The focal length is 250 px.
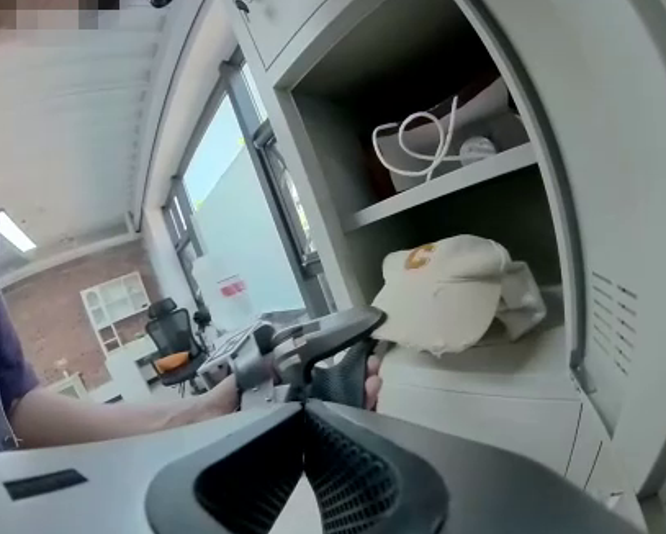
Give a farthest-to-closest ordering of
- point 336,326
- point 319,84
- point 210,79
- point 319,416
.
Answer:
point 210,79 → point 319,84 → point 336,326 → point 319,416

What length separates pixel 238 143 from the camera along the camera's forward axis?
1640 mm

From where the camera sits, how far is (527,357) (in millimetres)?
224

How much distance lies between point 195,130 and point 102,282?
9.333 ft

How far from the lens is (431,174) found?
0.28 m

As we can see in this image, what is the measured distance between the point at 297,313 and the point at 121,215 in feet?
11.55

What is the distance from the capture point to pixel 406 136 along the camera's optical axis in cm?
29.6

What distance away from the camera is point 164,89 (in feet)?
4.48

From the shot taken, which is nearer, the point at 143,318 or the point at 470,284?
the point at 470,284

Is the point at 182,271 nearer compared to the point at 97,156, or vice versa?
the point at 97,156

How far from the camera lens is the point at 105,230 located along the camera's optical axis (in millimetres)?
2907

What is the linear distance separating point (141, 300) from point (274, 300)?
283.7cm

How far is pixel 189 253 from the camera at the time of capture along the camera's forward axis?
2.92 meters

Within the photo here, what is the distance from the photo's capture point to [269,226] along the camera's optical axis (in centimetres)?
164.9

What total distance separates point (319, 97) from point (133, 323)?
4.21m

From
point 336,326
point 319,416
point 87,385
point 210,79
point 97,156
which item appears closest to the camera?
point 319,416

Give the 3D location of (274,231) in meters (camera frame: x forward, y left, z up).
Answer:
(1.634, 0.396, 0.241)

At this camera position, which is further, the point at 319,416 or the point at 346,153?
the point at 346,153

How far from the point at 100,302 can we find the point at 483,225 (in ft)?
14.57

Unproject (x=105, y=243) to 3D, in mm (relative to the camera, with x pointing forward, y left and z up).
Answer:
(2866, 3430, 405)

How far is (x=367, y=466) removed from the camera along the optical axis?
0.213 ft

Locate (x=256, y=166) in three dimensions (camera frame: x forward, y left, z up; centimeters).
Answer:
(141.7, 46.2, 62.4)

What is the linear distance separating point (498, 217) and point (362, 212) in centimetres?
34.0
